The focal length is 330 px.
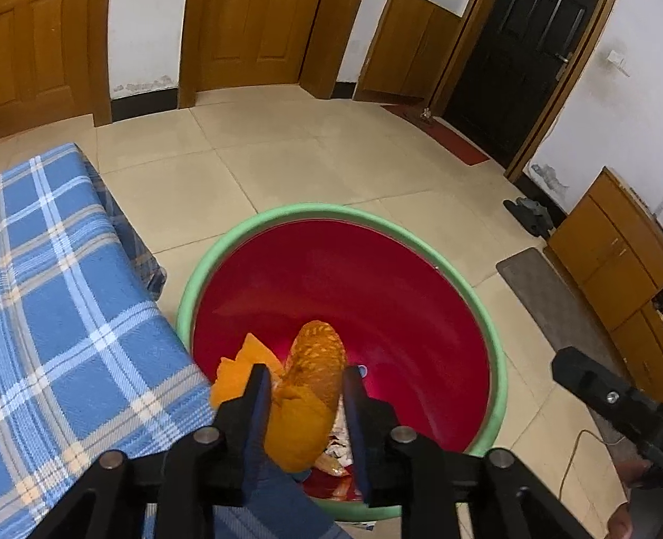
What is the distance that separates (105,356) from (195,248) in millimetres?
817

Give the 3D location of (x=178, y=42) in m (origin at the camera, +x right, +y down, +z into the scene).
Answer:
(-0.695, -1.102, 1.138)

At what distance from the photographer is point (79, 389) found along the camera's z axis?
0.117 meters

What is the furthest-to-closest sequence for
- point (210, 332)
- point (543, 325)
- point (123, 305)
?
point (543, 325), point (210, 332), point (123, 305)

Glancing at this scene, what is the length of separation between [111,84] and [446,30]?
7.149 ft

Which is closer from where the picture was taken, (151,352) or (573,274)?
(151,352)

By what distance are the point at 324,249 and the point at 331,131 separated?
4.854 ft

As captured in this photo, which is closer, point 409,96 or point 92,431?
point 92,431

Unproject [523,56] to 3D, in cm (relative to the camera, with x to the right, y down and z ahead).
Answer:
(140.9, -155.6, 166.1)

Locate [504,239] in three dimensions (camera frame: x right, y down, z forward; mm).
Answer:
(844, -156, 1423)

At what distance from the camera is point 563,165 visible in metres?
1.639

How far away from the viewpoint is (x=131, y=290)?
0.162 meters

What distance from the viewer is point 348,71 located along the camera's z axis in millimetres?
1841

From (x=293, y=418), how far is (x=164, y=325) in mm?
95

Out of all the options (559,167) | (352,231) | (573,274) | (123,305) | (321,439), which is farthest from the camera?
(559,167)

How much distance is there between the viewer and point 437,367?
0.300 metres

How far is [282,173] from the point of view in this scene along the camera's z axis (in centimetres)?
124.0

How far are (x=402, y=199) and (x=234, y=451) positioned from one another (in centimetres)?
137.2

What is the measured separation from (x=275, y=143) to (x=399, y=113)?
118.7 centimetres

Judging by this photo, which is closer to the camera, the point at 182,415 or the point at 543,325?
the point at 182,415

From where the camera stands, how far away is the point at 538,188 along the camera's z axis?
1829 millimetres

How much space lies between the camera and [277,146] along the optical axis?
136.6 centimetres

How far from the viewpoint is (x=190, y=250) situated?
2.896 feet
